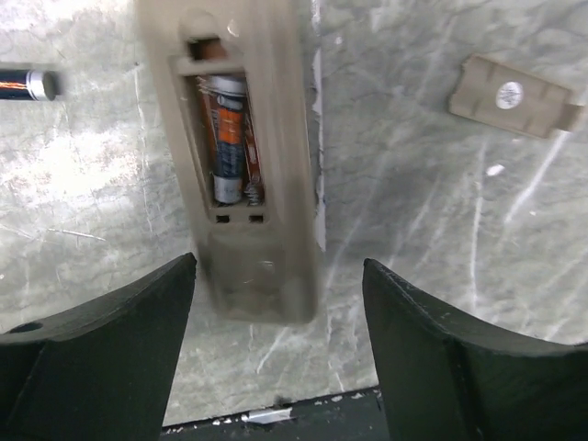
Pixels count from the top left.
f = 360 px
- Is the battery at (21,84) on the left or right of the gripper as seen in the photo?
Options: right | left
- left
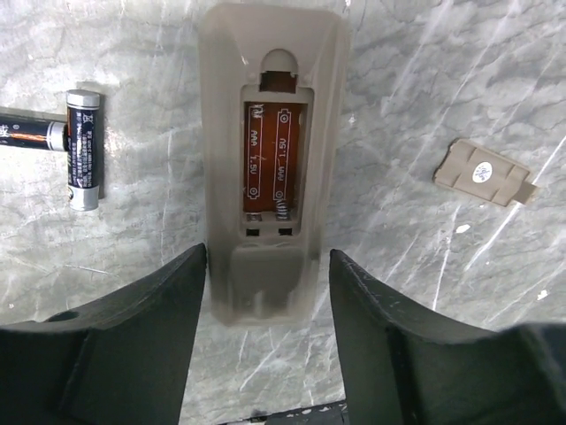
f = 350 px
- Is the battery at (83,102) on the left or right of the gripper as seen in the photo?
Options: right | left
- left
